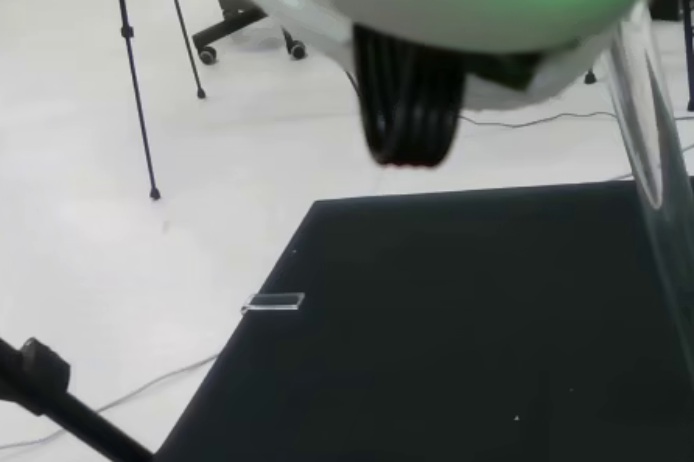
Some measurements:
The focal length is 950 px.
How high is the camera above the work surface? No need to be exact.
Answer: The camera is at 386 millimeters.
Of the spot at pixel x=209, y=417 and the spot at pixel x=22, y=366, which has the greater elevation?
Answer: It's the spot at pixel x=22, y=366.
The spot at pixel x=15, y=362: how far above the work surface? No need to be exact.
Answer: Its height is 90 millimeters.
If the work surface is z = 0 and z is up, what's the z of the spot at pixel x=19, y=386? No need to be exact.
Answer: It's 79 millimeters up.
